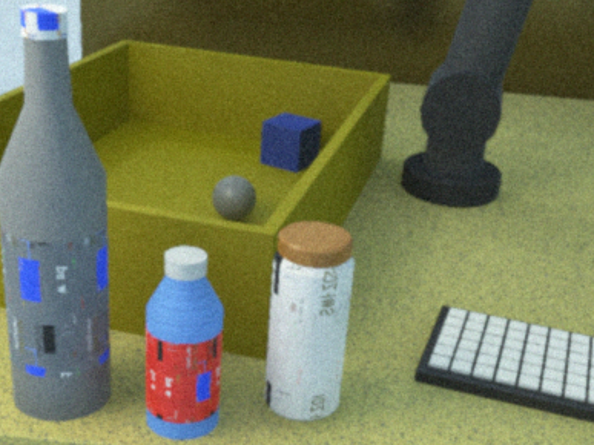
Input: Looking at this photo, is point (444, 350) or the jar at (309, 319) farther from where the picture was taken?
Output: Point (444, 350).
Input: Looking at this photo, is the block at (290, 141) or the ball at (234, 198) farther from where the picture was taken?
Output: The block.
Input: Looking at this photo, is point (551, 247) or point (257, 160) farther from where the picture was taken?
Output: Point (257, 160).
Input: Looking at this photo, is point (80, 220) or point (384, 98) farther from where the picture was taken?
Output: Point (384, 98).
Input: Is the camera more than 60 centimeters away from point (496, 148)? True or false?
Output: True.
Input: Give the 3D distance separating the ball at (234, 198) and point (384, 98).
Output: 32.4 centimeters.
